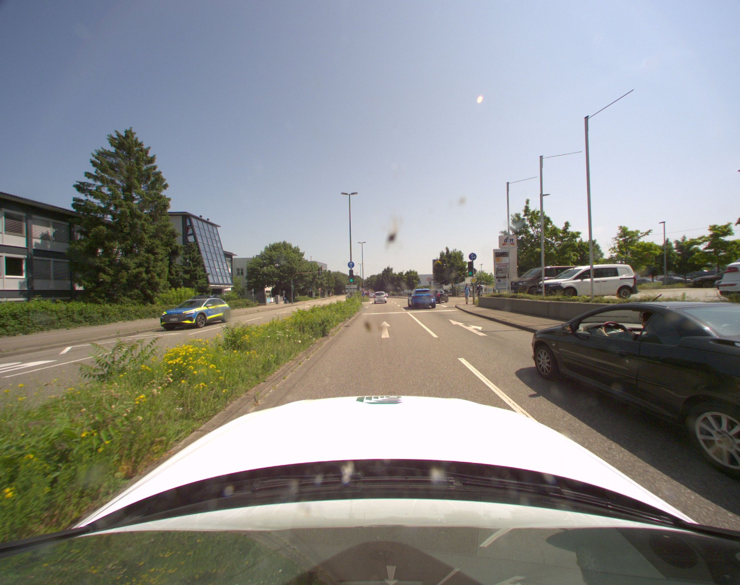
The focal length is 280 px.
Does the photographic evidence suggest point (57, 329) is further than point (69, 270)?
No

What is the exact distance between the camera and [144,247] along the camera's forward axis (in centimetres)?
2561

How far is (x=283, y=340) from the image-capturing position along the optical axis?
7.11 m

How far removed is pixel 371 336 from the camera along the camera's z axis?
9396 millimetres

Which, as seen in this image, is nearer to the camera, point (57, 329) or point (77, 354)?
point (77, 354)

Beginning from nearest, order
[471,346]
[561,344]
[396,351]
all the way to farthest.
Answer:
[561,344], [396,351], [471,346]

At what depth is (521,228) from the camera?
89.7 ft

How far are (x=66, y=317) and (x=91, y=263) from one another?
11.6 meters

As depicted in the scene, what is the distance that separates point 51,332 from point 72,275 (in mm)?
19075

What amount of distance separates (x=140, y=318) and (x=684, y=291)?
91.0 ft

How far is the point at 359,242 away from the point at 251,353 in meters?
43.6

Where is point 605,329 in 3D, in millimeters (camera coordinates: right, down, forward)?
(3156, 525, 3799)

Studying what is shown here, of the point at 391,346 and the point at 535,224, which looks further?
the point at 535,224

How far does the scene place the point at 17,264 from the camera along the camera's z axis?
26.8 m

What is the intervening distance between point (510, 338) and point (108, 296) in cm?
3133

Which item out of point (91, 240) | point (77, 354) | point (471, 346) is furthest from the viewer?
point (91, 240)

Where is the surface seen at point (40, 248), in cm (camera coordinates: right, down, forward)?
(-2952, -369, 2441)

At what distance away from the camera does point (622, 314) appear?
412 centimetres

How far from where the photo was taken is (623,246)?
26557 millimetres

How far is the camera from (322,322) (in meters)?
9.17

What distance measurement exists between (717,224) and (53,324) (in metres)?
54.3

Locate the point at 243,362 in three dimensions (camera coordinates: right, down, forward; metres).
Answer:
(-2.44, 1.30, 5.12)

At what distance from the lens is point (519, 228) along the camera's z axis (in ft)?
91.2
